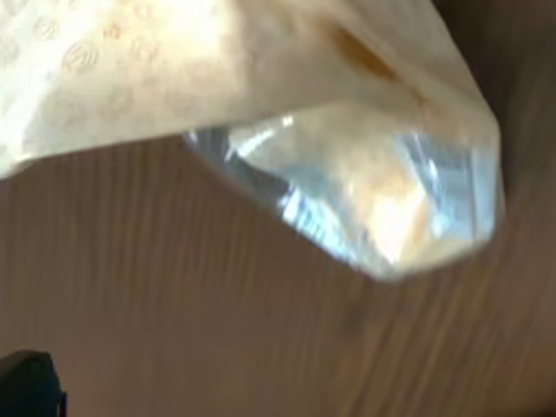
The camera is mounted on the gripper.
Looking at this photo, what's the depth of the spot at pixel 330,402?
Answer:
About 13 inches.
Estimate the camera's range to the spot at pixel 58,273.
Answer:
About 10 inches.
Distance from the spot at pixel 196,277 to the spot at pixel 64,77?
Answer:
About 5 inches.
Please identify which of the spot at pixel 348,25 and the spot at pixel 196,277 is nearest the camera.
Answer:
The spot at pixel 348,25.
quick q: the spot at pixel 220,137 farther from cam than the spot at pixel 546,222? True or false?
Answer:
False.
